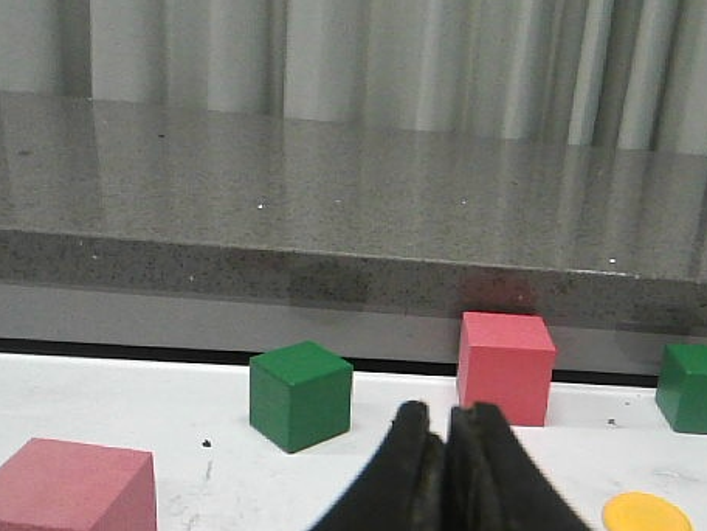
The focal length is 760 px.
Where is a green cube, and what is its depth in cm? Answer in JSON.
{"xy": [298, 382], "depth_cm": 46.2}
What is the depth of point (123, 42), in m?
1.08
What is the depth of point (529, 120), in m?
1.17
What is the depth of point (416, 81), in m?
1.14
